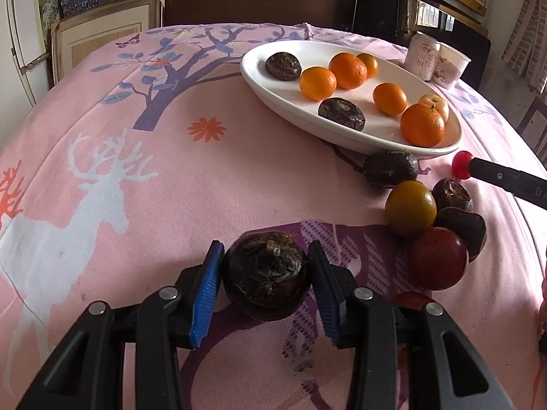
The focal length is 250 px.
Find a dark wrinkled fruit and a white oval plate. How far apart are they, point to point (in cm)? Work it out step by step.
Dark wrinkled fruit: at (267, 276), depth ≈ 9.6 cm
White oval plate: at (338, 134), depth ≈ 16.0 cm
Offset in the image plane ≈ 8.8 cm
Depth offset = 16.0 - 9.6 = 6.4 cm
Straight-line distance = sqrt(offset in the image plane^2 + depth offset^2) = sqrt(8.8^2 + 6.4^2) = 10.9 cm
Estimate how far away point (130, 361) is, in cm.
8.4
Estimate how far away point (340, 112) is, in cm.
18.1
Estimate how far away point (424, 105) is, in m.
0.18
